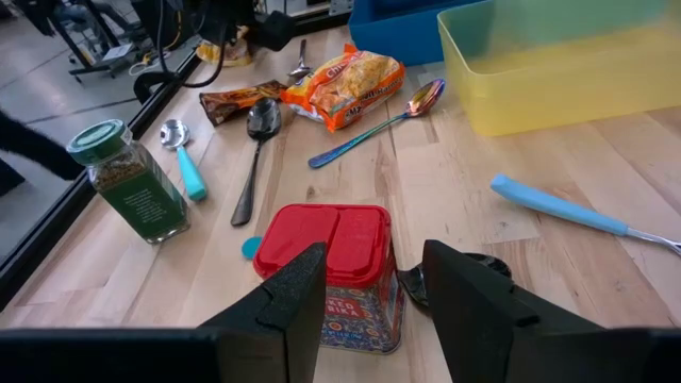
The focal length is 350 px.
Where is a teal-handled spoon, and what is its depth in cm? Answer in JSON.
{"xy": [427, 96], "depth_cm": 37.2}
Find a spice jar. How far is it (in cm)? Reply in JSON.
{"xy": [129, 179], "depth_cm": 27.7}
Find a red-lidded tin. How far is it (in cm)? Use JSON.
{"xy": [365, 296], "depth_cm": 15.8}
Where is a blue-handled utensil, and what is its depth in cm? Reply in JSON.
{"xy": [516, 192], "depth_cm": 24.9}
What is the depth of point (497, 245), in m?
0.238
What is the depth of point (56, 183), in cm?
240.1
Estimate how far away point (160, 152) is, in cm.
45.3
